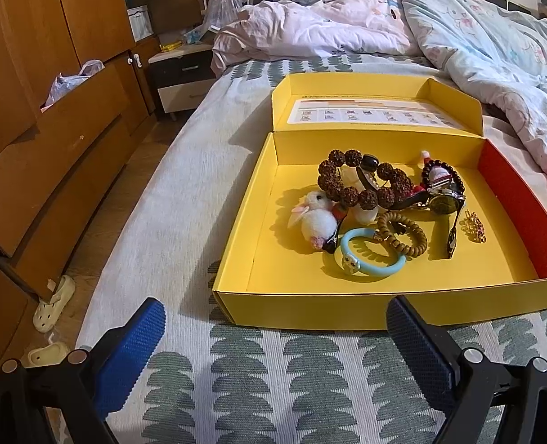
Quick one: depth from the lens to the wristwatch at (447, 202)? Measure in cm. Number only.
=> 25
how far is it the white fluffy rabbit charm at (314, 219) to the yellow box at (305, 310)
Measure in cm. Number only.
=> 9
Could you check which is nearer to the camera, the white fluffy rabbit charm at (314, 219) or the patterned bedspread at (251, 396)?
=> patterned bedspread
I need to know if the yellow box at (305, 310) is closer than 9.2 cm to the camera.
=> no
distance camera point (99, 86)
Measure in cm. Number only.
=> 80
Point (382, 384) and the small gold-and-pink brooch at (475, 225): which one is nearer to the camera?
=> point (382, 384)
